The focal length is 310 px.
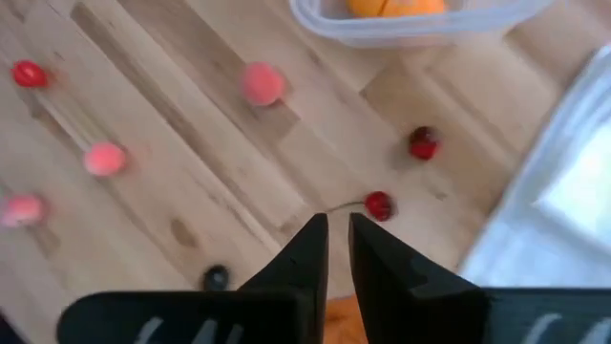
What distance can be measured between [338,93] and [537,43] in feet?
0.44

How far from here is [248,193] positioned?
262 millimetres

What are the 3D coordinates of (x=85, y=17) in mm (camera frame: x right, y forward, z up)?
(-207, 281, 142)

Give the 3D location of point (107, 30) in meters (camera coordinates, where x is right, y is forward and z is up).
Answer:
(-0.184, 0.277, 0.128)

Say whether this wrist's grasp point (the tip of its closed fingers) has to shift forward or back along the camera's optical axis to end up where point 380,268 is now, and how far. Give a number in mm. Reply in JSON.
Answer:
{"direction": "back", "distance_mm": 40}

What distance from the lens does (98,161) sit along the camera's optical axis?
10.49 inches

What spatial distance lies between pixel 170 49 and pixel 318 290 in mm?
266

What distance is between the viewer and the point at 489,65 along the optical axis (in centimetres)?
21.0

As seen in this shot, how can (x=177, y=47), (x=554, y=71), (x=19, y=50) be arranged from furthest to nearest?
1. (x=19, y=50)
2. (x=177, y=47)
3. (x=554, y=71)

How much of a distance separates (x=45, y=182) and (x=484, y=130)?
0.41 meters

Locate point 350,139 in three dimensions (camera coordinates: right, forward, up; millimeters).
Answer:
(30, 237, 25)

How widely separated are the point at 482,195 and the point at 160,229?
273 millimetres

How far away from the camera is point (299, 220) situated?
0.26 meters

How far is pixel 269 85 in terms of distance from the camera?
0.23 metres

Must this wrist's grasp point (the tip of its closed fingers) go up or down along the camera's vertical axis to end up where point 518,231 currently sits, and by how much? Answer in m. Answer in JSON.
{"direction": "down", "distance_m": 0.023}

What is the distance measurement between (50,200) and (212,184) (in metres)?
0.19

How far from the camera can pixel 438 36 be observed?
0.21 meters

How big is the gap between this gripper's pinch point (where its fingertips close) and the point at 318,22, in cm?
10.0

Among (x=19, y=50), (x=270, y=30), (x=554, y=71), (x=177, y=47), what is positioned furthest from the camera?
(x=19, y=50)

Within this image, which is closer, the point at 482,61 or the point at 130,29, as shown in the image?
the point at 482,61

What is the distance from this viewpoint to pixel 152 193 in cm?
28.5

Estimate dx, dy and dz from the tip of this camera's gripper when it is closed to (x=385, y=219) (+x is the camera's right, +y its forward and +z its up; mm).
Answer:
(43, 116, -15)

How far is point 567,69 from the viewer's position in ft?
0.65

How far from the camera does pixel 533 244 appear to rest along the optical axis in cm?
21.4

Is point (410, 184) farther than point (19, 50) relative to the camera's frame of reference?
No

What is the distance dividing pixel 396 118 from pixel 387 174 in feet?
0.14

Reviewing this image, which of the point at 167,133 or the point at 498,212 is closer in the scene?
the point at 498,212
